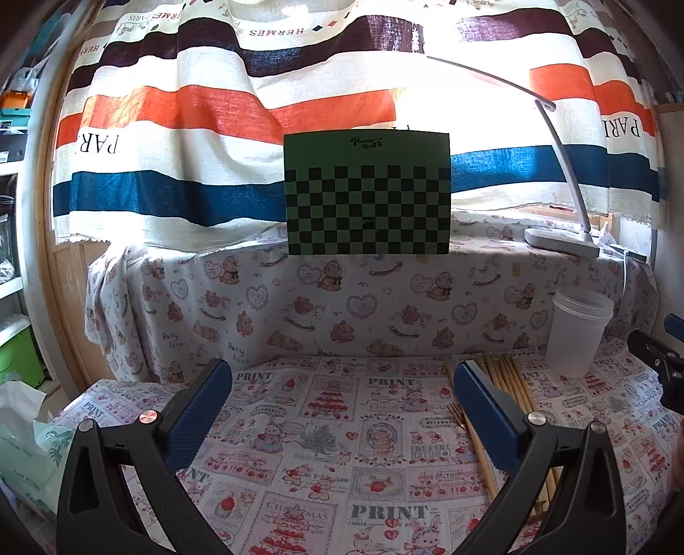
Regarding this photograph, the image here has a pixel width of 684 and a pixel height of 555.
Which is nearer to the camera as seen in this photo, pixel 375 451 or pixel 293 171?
pixel 375 451

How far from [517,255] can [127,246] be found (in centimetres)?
57.1

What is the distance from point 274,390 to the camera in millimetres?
273

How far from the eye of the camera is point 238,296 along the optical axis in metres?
0.328

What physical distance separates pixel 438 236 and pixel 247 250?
0.227m

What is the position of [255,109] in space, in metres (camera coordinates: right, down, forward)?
(-0.108, -0.225, 0.269)

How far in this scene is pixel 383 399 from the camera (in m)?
0.258

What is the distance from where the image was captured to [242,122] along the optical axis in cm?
27.5

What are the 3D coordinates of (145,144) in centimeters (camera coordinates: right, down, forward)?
(-27.1, -19.7, 25.1)

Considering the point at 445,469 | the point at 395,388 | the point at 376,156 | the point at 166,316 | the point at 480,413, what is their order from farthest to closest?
1. the point at 166,316
2. the point at 395,388
3. the point at 376,156
4. the point at 445,469
5. the point at 480,413

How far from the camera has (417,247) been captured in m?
0.267

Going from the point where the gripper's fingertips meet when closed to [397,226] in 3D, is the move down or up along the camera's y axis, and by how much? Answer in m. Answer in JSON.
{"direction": "up", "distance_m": 0.095}

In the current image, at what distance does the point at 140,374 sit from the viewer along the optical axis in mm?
357

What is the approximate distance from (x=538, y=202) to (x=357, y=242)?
1.155 ft

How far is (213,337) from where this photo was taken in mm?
349

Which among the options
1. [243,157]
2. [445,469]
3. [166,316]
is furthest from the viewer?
[166,316]

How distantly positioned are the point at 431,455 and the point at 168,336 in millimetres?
387

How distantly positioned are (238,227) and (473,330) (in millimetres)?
351

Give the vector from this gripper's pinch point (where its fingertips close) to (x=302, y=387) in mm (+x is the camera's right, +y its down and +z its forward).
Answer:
(-43, 82, 152)

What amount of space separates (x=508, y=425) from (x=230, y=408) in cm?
28.4

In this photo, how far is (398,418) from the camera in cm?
22.8

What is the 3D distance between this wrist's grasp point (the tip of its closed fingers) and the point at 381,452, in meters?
0.126

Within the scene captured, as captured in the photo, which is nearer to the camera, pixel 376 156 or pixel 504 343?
pixel 376 156

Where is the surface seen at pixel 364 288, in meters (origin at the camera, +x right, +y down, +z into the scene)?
(0.029, 0.004, 0.305)

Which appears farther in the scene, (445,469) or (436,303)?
(436,303)

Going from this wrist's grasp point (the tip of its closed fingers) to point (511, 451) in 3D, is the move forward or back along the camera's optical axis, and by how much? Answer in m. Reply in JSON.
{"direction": "back", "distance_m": 0.078}

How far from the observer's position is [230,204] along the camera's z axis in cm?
31.9
